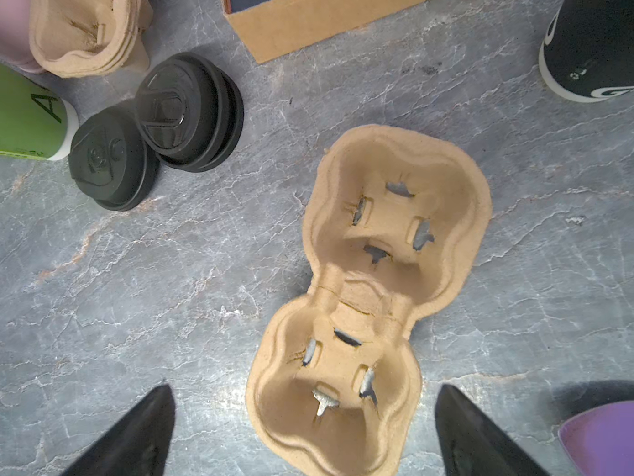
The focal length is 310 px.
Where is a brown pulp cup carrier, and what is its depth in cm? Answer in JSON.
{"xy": [397, 214], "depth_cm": 23.2}
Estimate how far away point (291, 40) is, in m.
0.24
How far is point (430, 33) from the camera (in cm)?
23.2
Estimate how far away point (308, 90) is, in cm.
25.5
